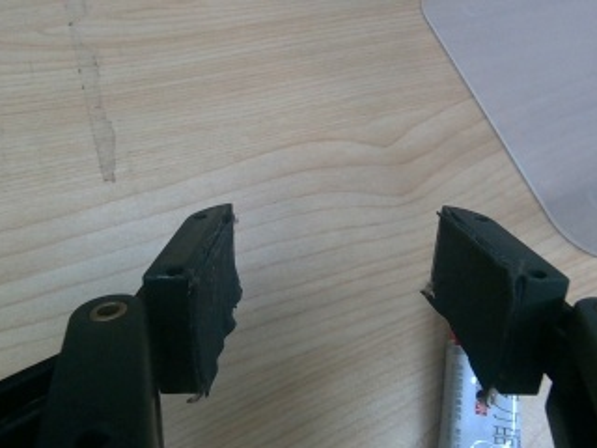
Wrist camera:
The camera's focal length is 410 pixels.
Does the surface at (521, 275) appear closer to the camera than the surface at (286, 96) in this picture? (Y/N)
Y
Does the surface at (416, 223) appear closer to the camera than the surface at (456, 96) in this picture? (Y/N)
Y
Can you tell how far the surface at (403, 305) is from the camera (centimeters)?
16.0 cm
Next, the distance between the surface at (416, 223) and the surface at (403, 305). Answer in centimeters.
3.6 cm
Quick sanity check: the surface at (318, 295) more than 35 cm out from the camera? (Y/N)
N
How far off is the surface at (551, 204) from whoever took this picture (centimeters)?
18.1 cm
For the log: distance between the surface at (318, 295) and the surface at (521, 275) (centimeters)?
9.4 cm
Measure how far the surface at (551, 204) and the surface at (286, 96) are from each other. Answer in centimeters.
13.1 cm
